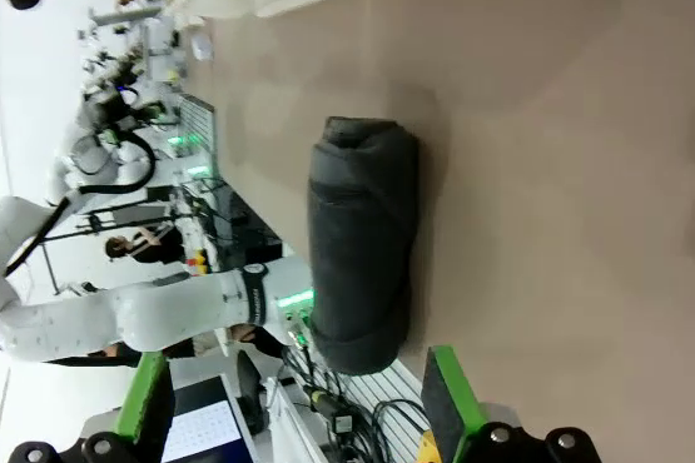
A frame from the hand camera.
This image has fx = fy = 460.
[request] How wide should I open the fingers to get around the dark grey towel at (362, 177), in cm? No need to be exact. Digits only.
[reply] 8
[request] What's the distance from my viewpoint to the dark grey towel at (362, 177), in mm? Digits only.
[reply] 292
